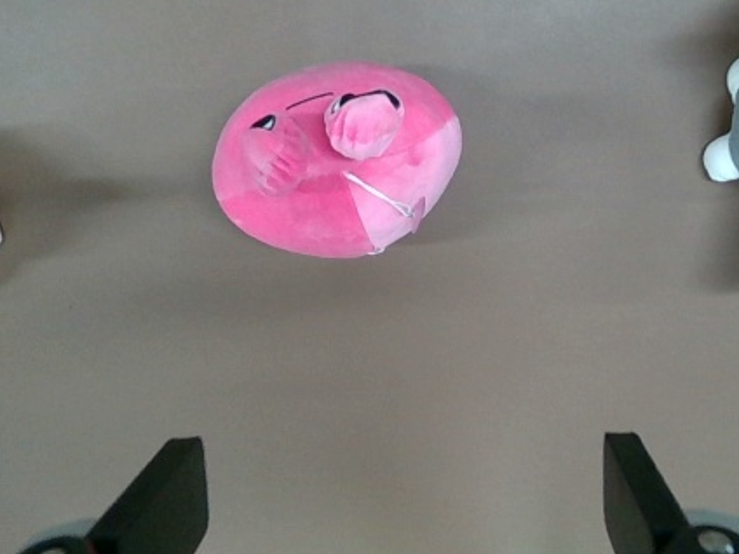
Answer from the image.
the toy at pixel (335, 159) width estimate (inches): 7.1
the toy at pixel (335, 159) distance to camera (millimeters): 444
